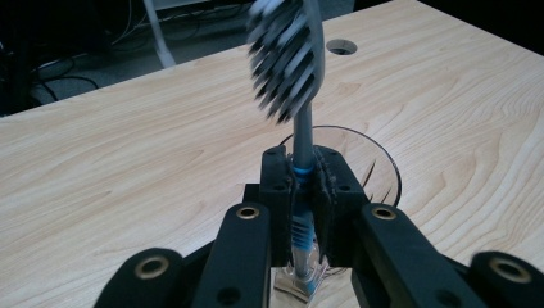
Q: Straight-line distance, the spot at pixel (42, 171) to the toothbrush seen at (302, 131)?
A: They're about 12.4 inches apart.
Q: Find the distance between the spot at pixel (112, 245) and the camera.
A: About 9.3 inches.
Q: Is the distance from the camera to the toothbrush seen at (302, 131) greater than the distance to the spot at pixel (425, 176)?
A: no
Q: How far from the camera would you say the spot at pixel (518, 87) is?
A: Depth: 15.0 inches.
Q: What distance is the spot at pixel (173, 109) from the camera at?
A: Depth: 13.7 inches.
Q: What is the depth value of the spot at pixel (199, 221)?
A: It's roughly 10.0 inches from the lens.
